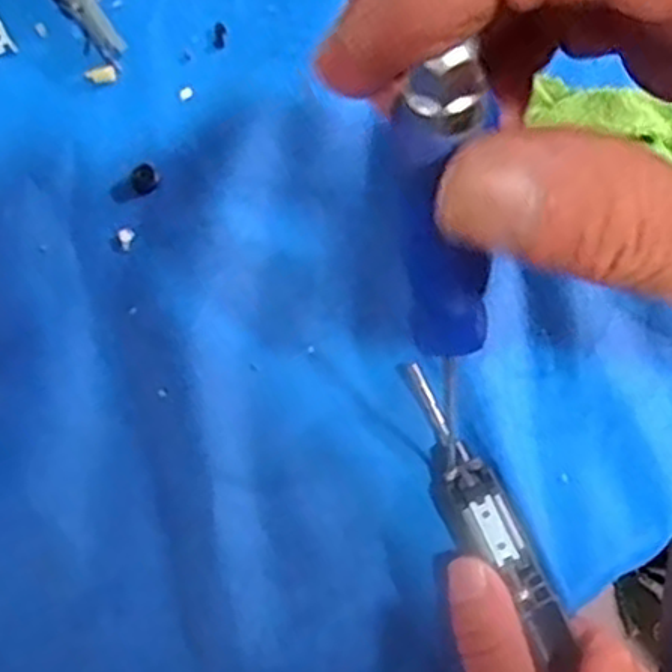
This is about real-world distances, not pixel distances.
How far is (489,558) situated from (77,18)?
270mm

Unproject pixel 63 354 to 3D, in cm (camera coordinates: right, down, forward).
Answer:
(-10.1, 0.8, 35.5)

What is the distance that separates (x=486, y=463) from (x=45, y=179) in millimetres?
206

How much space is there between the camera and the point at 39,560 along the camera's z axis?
1.081 feet

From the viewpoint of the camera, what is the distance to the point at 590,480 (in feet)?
1.085

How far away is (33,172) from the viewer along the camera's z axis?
1.257 ft

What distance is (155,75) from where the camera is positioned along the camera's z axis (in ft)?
1.304

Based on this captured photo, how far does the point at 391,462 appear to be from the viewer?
1.104ft

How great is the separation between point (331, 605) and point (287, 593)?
16 millimetres

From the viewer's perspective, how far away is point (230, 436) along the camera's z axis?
13.38 inches

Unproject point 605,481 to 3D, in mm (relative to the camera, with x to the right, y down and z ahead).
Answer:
(98, 54, 330)

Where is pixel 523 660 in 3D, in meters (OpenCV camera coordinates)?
(0.062, 0.107, 0.293)

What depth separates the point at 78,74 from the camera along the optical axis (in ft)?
1.309

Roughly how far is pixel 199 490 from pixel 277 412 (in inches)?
1.59

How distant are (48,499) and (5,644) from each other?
5.2cm

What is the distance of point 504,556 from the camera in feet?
1.019

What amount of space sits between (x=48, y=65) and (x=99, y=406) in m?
0.147

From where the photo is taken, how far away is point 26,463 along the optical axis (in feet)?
1.117
